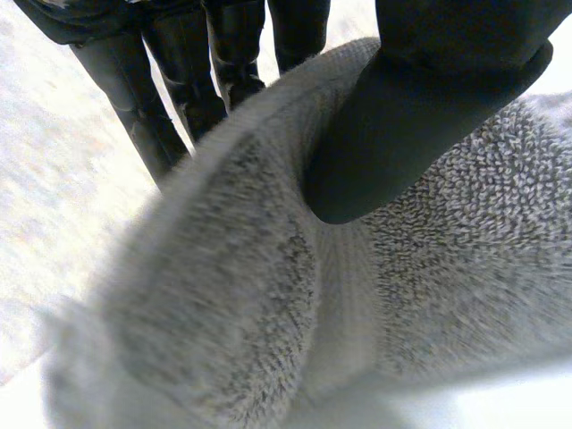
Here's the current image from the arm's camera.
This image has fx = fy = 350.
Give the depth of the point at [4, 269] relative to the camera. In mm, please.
504 millimetres or so.

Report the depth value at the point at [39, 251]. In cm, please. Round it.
Somewhere near 52 centimetres.

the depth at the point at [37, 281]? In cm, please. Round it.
Depth: 52 centimetres.

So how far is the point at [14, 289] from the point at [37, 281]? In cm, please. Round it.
My estimate is 3 centimetres.

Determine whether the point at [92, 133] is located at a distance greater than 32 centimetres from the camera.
yep

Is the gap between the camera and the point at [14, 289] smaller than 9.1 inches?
nope

